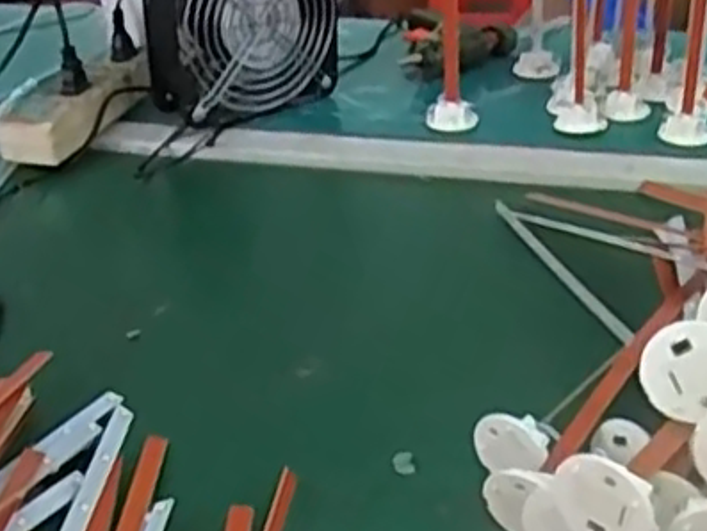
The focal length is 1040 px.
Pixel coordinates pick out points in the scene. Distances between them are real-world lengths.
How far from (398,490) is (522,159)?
0.350 meters

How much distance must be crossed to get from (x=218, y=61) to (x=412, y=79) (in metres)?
0.210

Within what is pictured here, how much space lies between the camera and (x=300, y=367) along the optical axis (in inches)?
21.68

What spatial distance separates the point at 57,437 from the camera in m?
0.499

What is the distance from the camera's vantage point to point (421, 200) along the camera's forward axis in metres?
0.746

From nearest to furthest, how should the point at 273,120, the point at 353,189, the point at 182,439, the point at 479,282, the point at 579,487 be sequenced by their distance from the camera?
the point at 579,487 < the point at 182,439 < the point at 479,282 < the point at 353,189 < the point at 273,120

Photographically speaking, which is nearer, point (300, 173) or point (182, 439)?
point (182, 439)

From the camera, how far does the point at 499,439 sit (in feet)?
1.493

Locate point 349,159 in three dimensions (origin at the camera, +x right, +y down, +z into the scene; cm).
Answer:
(-0.3, -8.0, 78.5)

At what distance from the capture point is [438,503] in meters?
0.468

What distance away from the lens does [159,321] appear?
604mm

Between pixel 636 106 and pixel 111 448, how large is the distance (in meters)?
0.523

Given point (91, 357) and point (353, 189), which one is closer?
point (91, 357)

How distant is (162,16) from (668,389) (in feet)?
1.770

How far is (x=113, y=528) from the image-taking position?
1.444 feet

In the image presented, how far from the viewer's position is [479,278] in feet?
2.169

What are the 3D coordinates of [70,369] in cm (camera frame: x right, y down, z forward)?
(-14.8, 5.4, 54.0)

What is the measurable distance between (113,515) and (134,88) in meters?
0.521

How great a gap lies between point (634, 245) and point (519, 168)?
0.140m

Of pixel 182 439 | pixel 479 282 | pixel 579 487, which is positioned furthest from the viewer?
pixel 479 282

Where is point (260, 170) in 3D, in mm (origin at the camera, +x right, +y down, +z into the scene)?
(-70, -72, 784)

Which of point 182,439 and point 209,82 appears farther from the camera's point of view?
point 209,82

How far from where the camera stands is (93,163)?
0.811 metres
